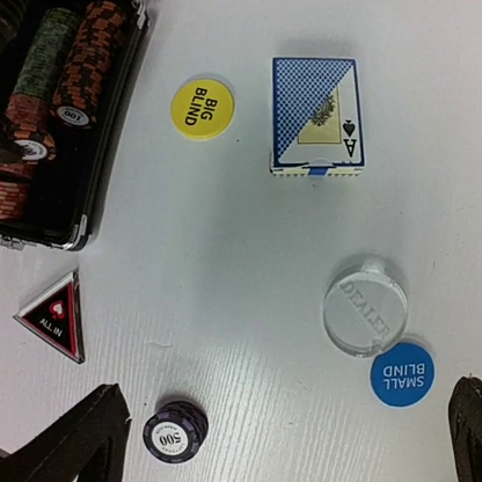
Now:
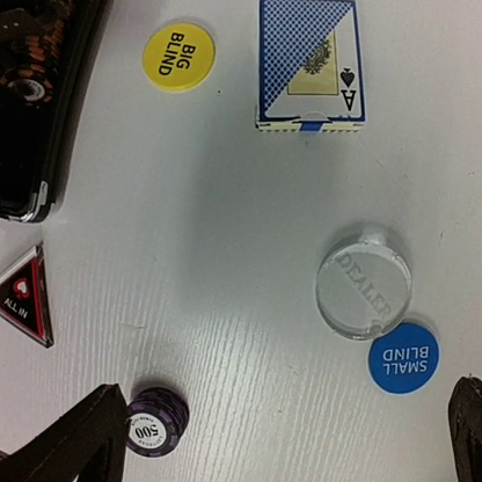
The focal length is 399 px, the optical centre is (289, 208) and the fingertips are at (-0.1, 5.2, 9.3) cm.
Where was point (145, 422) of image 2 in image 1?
[169, 431]
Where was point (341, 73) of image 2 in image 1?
[343, 124]
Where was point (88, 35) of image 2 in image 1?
[123, 87]
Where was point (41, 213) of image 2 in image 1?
[80, 243]
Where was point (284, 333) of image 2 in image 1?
[295, 351]
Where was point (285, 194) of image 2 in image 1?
[295, 230]
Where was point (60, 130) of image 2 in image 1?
[98, 171]
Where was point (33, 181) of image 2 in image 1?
[74, 213]
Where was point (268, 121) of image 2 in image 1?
[281, 166]
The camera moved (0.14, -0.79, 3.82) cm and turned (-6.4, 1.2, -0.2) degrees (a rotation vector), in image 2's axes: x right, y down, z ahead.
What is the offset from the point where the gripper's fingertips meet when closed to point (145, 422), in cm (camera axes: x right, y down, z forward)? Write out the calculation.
Match in image 1: (169, 431)
Lens distortion: noticeable, but triangulation still works here
Without the rotation = (169, 431) rotated by (6.4, -1.2, 0.2) degrees = (166, 377)
Parallax in y = 377 - 422 = -45 px
Pixels from centre = 377 - 208 = 169 px
Depth = (focal length × move down - pixels from centre × move ahead) / parallax = (399 × (-0.79) - 169 × 3.82) / (-45) = (-315.21 - 645.58) / (-45) = -960.79 / (-45) = 21.4 cm
Right of the camera ≈ -9.0 cm
Down from the camera ≈ 13.5 cm
Offset = (right, down, depth) - fingertips = (-9.0, 13.5, 21.4) - (-0.1, 5.2, 9.3) = (-8.9, 8.3, 12.1) cm
Between the fingers? no
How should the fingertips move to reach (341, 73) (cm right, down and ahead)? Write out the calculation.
Match in image 1: (343, 124)
Lens distortion: small
Without the rotation = (343, 124) rotated by (6.4, -1.2, 0.2) degrees = (336, 77)
Parallax in x = 336 - 341 = -5 px, too small to triangulate
Depth by eye ≈ 23.8 cm
Right of the camera ≈ 3.2 cm
Down from the camera ≈ -8.4 cm
Offset = (right, down, depth) - fingertips = (3.2, -8.4, 23.8) - (-0.1, 5.2, 9.3) = (3.3, -13.6, 14.5) cm
Between the fingers? no
